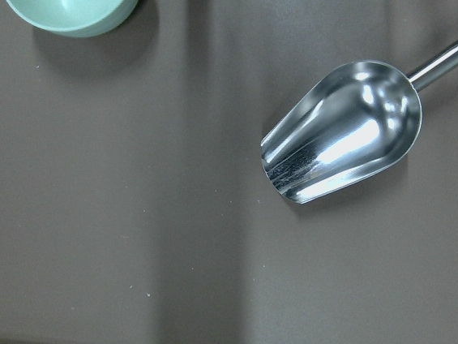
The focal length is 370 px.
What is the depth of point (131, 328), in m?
0.369
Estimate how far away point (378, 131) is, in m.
0.329
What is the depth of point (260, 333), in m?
0.359
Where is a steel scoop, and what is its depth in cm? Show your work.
Location: (344, 131)
Edge pixels: (360, 60), (418, 132)
Apparent size = sqrt((418 - 360)^2 + (132 - 60)^2) = 92 px
Actual size: about 7.9 cm
Distance from the camera = focal length * actual size / apparent size = 370 * 7.9 / 92 = 31.8 cm
